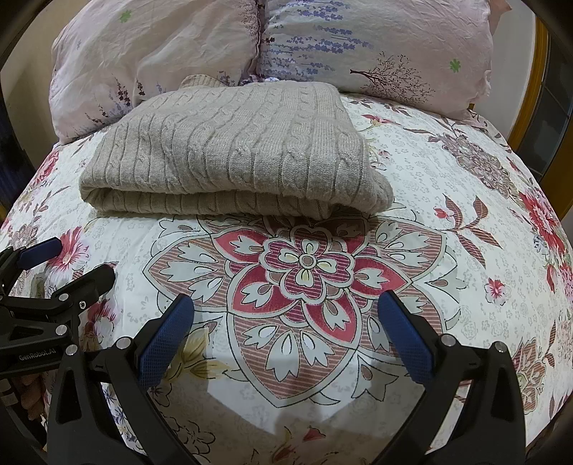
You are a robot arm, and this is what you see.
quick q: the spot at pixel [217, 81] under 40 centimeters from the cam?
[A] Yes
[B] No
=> [A]
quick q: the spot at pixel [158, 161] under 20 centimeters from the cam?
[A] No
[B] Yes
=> [B]
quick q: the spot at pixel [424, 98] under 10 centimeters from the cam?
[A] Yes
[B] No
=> [B]
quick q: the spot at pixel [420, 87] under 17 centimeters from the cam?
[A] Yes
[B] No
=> [B]
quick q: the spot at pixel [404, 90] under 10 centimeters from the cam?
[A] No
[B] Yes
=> [A]
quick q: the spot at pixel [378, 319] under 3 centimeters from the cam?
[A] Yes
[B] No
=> [B]
